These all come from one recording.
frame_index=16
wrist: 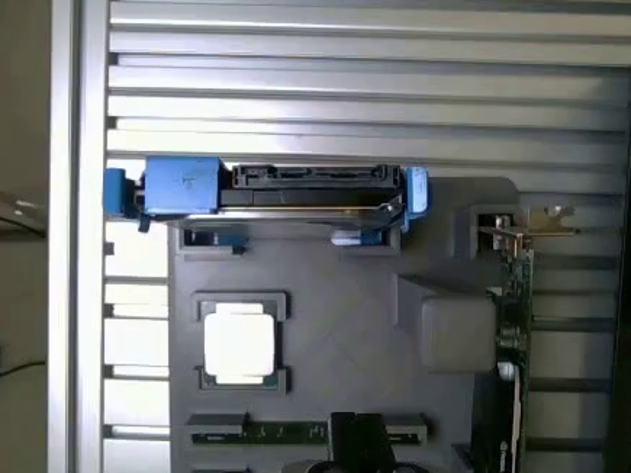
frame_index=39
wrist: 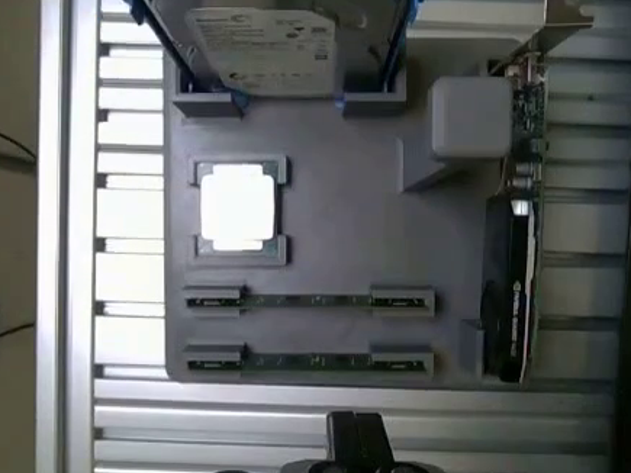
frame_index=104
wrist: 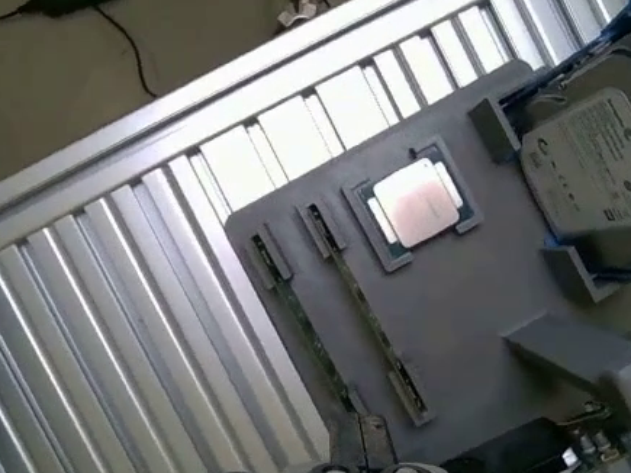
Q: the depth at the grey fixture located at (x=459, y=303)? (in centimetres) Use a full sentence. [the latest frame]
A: The distance between the camera and the grey fixture located at (x=459, y=303) comes out to 34.2 cm.
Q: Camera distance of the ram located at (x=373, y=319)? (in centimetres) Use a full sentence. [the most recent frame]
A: From where the picture was taken, the ram located at (x=373, y=319) is about 33.9 cm away.
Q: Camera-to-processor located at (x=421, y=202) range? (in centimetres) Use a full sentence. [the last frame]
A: Relative to the camera, the processor located at (x=421, y=202) sits at a depth of 33.0 cm.
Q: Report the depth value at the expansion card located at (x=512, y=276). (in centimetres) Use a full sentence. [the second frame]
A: The expansion card located at (x=512, y=276) sits 27.0 cm from the camera.
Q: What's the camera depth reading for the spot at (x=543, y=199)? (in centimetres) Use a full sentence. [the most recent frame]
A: The spot at (x=543, y=199) is at a depth of 33.0 cm.
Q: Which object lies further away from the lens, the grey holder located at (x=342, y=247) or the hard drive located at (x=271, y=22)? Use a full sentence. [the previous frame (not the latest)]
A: Between the hard drive located at (x=271, y=22) and the grey holder located at (x=342, y=247), the one that lies farther from the camera is the grey holder.
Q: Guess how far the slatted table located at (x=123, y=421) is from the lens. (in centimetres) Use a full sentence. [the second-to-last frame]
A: The slatted table located at (x=123, y=421) lies at roughly 35.3 cm from the camera.
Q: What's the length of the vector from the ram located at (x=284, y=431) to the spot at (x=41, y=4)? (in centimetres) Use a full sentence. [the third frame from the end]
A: distance from the ram located at (x=284, y=431) to the spot at (x=41, y=4) is roughly 124.4 cm
